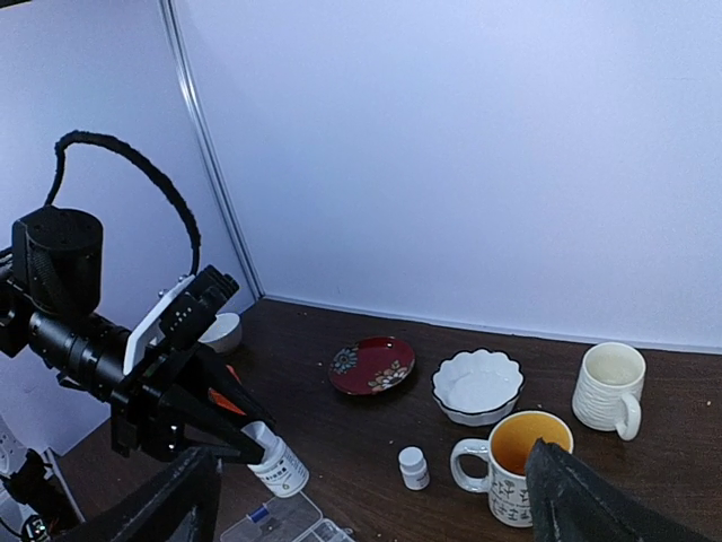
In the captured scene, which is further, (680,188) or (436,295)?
(436,295)

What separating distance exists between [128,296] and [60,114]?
1.476ft

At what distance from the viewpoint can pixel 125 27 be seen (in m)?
0.68

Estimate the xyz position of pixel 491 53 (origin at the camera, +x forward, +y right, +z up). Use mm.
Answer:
(496, 189, 323)

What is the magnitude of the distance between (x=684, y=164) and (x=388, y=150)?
1.642 ft

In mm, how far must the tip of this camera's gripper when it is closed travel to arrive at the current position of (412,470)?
376

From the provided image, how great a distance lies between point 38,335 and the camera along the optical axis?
0.20 m

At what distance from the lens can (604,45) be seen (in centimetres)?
40.0

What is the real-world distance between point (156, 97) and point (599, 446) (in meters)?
1.13

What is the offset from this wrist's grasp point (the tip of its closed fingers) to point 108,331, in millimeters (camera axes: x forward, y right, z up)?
(143, -191, 8)

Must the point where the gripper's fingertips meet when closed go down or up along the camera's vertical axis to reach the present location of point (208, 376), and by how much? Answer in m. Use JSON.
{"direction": "down", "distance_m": 0.025}

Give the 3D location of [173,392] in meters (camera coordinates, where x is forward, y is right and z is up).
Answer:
(0.212, -0.122, -0.078)

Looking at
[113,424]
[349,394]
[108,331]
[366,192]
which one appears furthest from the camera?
[366,192]

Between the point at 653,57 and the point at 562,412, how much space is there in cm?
52.3

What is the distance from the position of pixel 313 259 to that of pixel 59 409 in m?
0.71

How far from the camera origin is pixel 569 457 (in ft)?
0.25

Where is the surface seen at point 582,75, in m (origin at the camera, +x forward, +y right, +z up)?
(0.439, 0.309, 0.275)

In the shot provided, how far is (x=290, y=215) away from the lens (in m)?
0.89

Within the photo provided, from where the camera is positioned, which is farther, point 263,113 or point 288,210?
point 288,210

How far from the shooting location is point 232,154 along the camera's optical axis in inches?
35.35

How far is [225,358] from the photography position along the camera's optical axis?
811 mm

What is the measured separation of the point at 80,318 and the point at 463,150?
57.3cm

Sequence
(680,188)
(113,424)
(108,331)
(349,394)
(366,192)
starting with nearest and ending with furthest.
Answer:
(113,424) < (108,331) < (680,188) < (349,394) < (366,192)

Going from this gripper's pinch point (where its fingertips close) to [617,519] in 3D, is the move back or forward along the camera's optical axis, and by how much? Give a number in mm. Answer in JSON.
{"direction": "back", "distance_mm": 41}

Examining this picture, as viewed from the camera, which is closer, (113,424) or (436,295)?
(113,424)

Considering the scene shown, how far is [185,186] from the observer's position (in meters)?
0.90

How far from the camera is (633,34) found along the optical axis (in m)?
0.37
